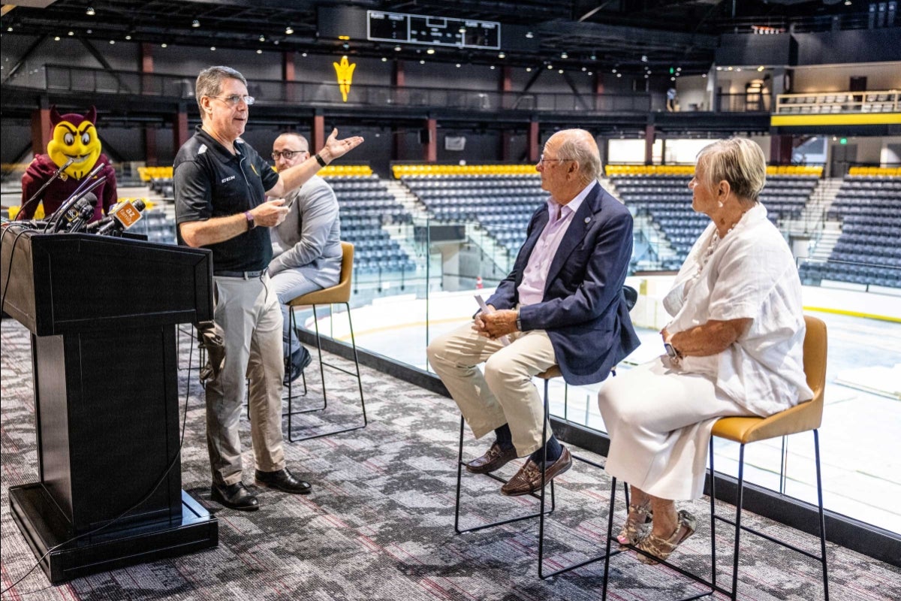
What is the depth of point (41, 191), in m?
2.76
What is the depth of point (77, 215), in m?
2.51
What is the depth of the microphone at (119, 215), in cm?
244.1
